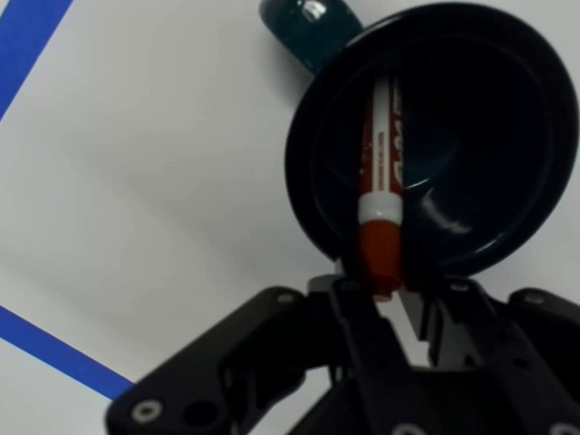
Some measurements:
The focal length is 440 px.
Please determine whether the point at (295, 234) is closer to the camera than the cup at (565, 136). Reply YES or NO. NO
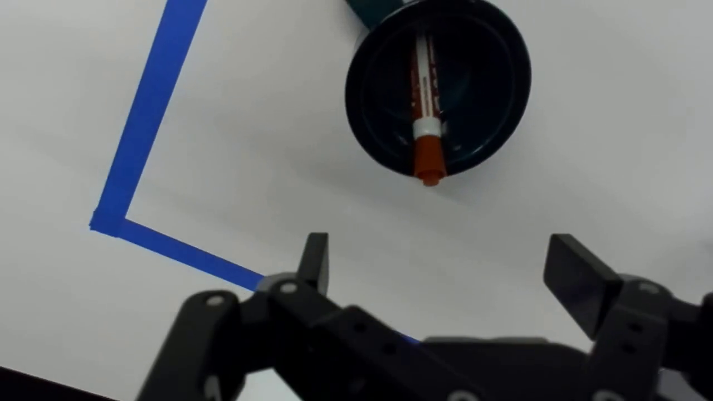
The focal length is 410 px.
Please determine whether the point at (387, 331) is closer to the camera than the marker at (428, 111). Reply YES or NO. YES
